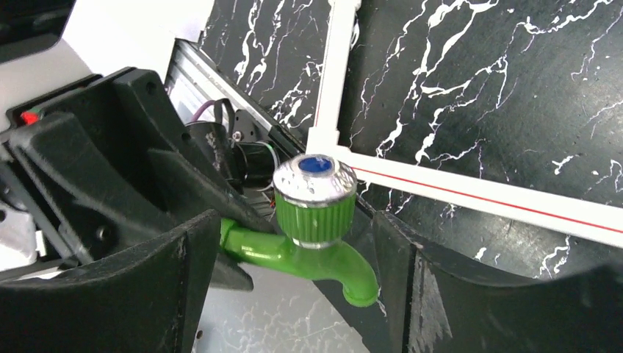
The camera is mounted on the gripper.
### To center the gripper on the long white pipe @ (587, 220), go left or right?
Confirmed: right.

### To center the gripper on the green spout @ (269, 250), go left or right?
Confirmed: left.

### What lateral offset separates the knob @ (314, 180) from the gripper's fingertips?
Roughly 0.4 inches to the right.

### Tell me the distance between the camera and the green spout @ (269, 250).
That's 6.6 inches.

